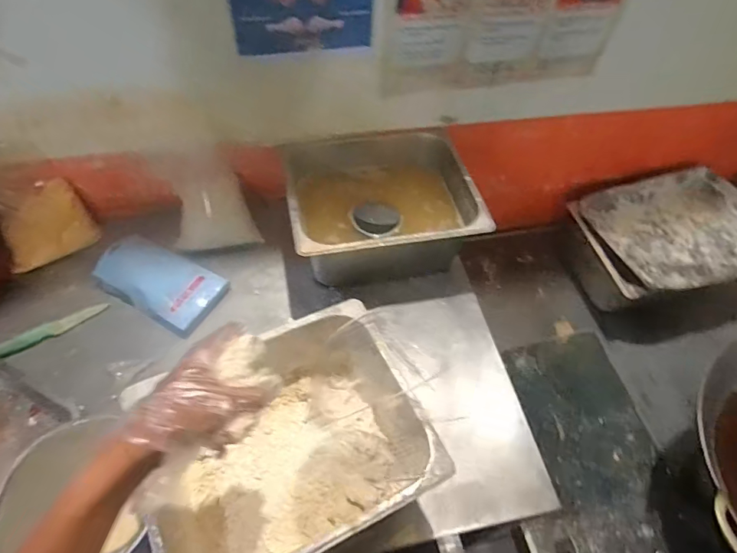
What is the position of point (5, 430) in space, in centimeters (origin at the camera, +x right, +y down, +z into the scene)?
(-52.0, 22.0, 65.8)

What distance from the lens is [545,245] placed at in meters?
1.163

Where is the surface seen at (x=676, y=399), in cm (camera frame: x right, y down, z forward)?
(60.7, 24.2, 90.5)

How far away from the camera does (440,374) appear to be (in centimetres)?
74.7

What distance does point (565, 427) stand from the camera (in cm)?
91.9

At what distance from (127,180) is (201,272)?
235 millimetres

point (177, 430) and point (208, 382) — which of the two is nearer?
point (177, 430)

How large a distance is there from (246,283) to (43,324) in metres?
0.329

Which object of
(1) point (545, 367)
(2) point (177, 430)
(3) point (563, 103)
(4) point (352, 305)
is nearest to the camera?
(2) point (177, 430)

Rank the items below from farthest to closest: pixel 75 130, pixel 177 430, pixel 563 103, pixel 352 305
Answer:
pixel 563 103 > pixel 75 130 > pixel 352 305 > pixel 177 430

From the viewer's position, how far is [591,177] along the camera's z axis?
3.602ft

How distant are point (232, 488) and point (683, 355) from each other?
871 mm

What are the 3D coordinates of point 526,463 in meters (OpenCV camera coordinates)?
(0.231, 0.273, 0.670)

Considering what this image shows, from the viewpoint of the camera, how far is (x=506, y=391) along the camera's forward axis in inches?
29.00

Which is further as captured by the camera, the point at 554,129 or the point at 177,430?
the point at 554,129

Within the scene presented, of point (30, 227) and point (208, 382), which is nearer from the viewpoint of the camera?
point (208, 382)

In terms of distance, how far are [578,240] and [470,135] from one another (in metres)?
0.376

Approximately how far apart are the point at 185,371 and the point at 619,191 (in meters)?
1.099

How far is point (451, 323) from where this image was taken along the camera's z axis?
786 mm

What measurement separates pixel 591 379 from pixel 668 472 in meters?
0.206

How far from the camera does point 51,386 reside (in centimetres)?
69.9

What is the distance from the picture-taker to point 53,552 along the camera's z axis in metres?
0.314

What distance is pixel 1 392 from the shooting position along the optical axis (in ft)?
2.227
